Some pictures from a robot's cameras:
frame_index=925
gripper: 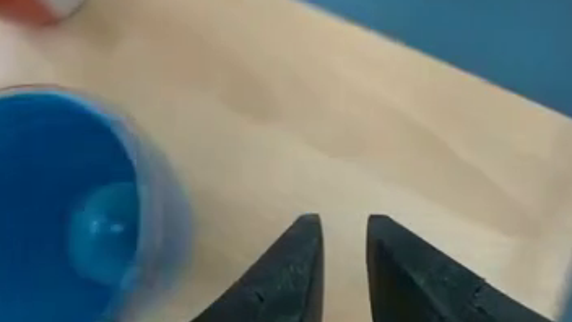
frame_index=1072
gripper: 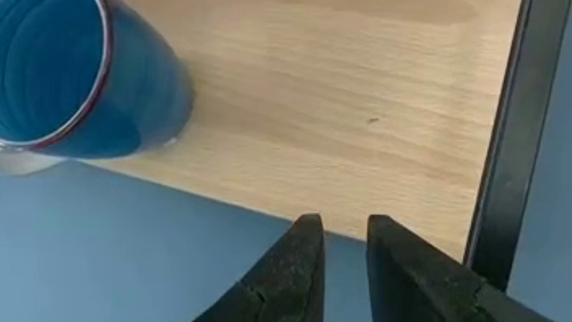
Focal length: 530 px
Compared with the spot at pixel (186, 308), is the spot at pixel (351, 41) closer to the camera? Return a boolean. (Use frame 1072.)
True

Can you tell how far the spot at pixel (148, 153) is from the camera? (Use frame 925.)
170 mm

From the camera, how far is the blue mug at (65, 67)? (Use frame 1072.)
303 mm

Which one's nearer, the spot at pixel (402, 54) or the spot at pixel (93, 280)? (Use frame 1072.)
The spot at pixel (402, 54)

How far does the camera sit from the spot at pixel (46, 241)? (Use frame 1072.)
408 mm

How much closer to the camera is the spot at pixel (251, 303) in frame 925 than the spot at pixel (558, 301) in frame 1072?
227 mm

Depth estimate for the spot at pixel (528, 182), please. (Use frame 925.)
262 mm

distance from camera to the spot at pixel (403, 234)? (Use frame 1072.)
95 mm

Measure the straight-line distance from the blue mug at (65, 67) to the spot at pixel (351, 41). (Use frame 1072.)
165 mm

